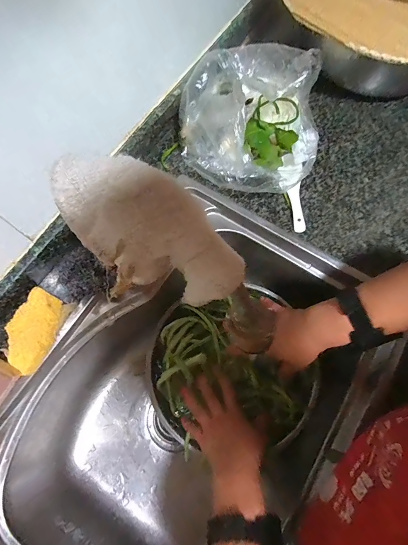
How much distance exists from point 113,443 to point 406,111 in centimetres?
81.4

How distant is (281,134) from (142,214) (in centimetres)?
38.8

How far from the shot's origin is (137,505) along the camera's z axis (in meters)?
0.53

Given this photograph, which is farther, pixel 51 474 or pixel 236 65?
pixel 51 474

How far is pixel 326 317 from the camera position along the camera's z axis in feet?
1.23

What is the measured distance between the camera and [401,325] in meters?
0.34

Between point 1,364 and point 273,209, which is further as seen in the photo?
point 273,209

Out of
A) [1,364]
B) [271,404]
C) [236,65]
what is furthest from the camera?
[271,404]

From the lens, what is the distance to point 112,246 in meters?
0.21

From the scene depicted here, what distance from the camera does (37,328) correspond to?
41.8 centimetres

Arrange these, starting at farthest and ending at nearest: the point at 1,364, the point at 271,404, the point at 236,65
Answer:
the point at 271,404
the point at 236,65
the point at 1,364

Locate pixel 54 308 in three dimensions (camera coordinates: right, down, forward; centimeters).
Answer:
(-21.5, 5.2, 44.0)

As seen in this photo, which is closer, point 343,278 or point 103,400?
point 343,278

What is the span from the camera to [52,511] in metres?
0.47

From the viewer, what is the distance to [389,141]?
0.54 m

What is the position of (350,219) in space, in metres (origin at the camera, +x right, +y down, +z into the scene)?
(0.239, -0.086, 0.497)

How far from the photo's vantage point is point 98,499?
523mm

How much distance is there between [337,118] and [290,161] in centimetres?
16.2

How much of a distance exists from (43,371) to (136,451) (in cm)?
26.0

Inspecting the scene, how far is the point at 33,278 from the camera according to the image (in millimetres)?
437

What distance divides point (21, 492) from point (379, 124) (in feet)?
2.80

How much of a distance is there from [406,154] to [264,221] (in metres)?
0.28

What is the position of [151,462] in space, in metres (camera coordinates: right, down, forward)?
(-0.097, 0.349, 0.561)
